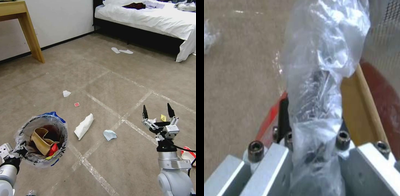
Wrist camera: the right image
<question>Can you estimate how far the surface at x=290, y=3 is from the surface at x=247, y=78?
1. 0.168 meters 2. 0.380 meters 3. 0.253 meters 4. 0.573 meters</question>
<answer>2.</answer>
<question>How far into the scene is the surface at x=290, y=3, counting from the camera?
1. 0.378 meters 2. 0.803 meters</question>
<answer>2.</answer>
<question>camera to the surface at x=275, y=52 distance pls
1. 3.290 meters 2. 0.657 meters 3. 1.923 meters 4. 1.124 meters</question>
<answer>2.</answer>
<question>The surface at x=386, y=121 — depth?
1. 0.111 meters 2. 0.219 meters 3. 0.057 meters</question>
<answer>2.</answer>
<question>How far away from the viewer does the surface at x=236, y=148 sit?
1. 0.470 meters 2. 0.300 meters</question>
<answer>1.</answer>
